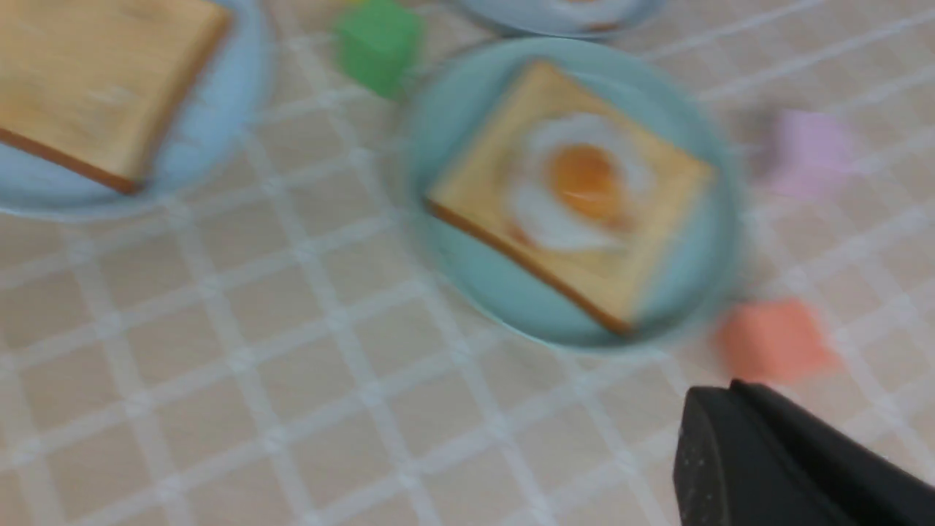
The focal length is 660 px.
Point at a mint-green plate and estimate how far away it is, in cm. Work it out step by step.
Position in the image: (453, 107)
Endpoints: (407, 194), (741, 194)
Size in the image = 741 - 407 = 334 px
Physical size ~ 18.7 cm
Distance = focal length * physical size / size in the image = 660 * 18.7 / 334 = 37.0 cm
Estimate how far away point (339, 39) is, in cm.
36.0
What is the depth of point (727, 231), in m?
0.368
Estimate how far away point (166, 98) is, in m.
0.336
